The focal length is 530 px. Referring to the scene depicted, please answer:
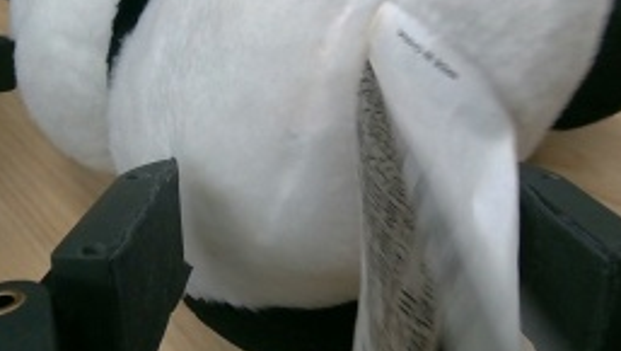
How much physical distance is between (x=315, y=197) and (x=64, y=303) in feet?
0.209

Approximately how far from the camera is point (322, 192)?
0.119 meters

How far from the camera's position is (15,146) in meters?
0.277

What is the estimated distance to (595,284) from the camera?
6.9 centimetres

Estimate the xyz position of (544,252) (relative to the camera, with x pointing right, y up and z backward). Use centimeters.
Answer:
(3.5, -1.1, -7.9)

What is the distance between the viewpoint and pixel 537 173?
0.296 feet

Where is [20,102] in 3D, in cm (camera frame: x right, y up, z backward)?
(-16.8, 4.2, -29.7)

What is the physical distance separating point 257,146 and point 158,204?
0.041 meters

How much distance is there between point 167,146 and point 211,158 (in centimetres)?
1.5

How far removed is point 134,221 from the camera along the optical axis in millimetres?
75

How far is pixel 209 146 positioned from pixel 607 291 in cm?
9.0

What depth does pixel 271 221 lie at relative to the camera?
4.91 inches

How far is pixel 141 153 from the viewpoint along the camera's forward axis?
0.471ft

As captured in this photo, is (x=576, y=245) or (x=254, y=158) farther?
(x=254, y=158)

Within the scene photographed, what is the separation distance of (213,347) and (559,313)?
14.6 centimetres

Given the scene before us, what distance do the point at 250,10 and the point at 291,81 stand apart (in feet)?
0.069

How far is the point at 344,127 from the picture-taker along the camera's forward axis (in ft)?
0.373

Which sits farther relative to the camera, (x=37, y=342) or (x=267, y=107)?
(x=267, y=107)

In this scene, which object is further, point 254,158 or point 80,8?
point 80,8

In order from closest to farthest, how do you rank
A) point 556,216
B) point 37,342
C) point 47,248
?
point 37,342
point 556,216
point 47,248

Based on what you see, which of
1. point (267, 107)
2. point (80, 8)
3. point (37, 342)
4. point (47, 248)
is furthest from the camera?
point (47, 248)

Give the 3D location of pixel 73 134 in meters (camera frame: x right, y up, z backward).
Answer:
(-0.086, 0.015, -0.187)

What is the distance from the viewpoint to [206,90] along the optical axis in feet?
0.417
